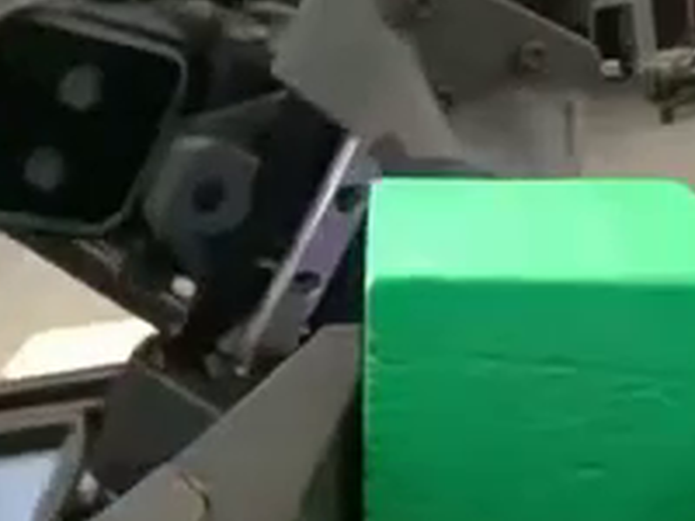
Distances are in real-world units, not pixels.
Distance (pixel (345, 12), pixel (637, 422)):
4.7 inches
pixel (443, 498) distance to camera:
3.3 inches
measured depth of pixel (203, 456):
3.0 inches
